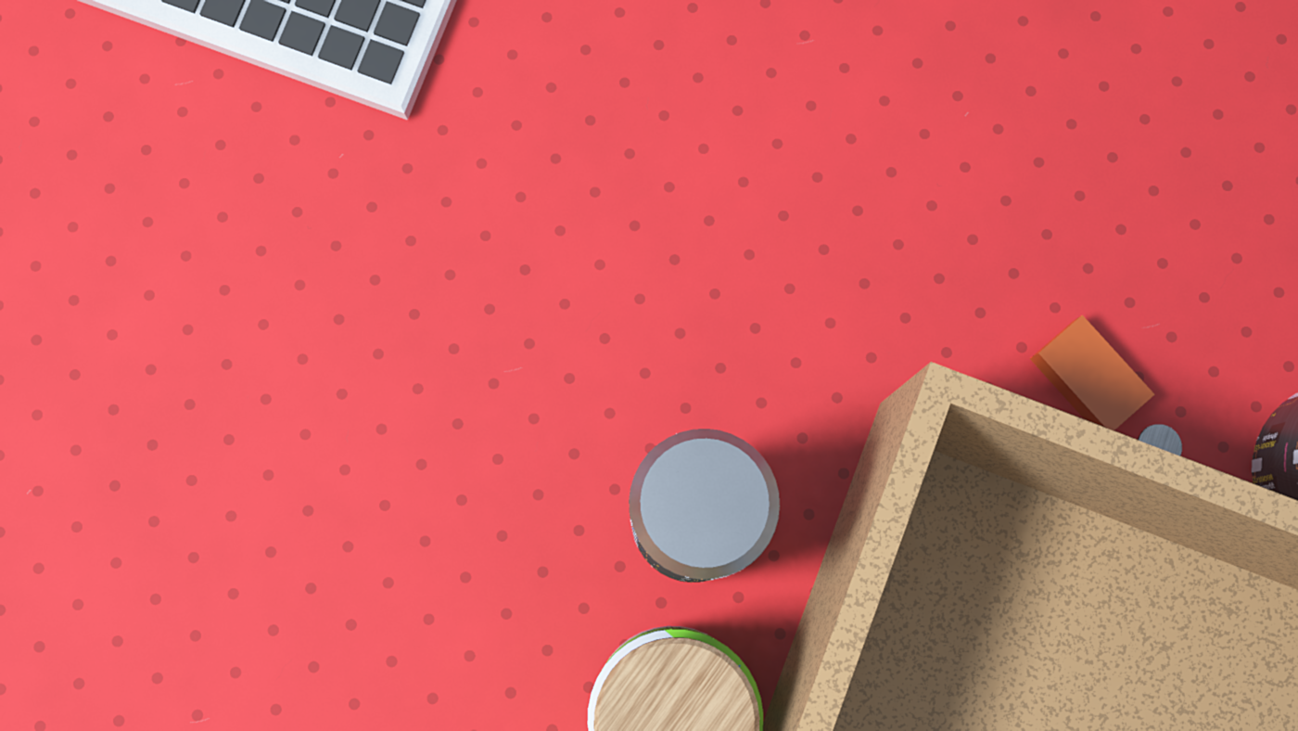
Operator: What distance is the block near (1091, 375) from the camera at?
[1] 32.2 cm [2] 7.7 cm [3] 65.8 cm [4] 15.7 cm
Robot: 3
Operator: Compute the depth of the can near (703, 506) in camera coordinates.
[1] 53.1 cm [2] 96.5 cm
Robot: 1
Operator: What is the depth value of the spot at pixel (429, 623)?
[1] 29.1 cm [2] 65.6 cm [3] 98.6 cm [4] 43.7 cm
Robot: 2
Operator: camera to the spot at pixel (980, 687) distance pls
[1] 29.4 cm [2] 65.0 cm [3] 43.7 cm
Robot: 2
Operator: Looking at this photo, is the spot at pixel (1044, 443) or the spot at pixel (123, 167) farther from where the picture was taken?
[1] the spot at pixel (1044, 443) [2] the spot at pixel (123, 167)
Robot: 2
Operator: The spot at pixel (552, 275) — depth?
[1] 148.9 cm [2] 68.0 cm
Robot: 2
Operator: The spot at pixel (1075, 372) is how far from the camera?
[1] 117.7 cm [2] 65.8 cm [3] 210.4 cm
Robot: 2
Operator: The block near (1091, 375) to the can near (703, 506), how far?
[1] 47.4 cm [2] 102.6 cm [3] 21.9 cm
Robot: 3
